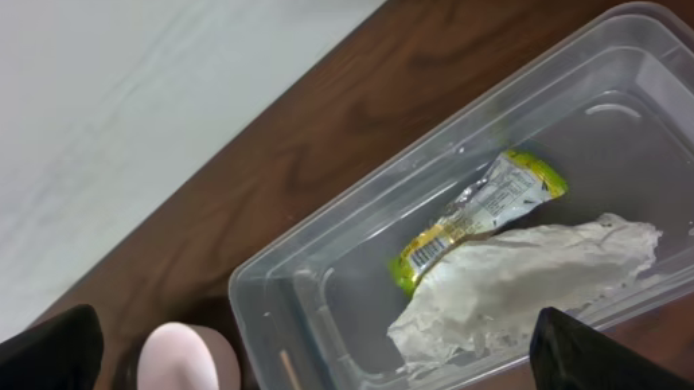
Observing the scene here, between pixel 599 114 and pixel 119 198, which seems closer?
pixel 599 114

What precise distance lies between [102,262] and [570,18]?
0.605m

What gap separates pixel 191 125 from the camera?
430 millimetres

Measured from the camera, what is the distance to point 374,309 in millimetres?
380

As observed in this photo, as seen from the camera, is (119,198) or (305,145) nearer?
(305,145)

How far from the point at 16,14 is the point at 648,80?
0.394 metres

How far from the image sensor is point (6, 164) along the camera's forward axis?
14.09 inches

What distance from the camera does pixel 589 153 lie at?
1.030 ft

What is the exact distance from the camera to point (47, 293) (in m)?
0.603

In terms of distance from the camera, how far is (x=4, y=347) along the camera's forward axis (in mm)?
67

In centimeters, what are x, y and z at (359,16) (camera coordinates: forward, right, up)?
(40.6, 1.1, 16.7)

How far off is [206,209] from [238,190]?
0.174 feet

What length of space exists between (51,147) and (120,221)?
6.92 inches

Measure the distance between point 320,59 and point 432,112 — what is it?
0.132 m

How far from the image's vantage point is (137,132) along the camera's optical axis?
402mm

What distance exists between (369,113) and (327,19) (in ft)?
0.303

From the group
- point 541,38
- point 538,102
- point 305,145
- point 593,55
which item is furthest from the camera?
point 305,145

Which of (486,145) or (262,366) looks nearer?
(486,145)

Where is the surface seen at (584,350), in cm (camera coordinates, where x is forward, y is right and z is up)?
(8.2, 4.2, -2.8)

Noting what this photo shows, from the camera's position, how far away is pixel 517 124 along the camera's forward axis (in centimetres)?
30.1

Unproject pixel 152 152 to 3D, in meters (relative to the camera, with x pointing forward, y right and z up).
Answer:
(0.438, -0.203, 0.044)

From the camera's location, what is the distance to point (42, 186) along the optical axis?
0.403 m

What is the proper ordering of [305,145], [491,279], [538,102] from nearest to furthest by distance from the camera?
[538,102]
[491,279]
[305,145]
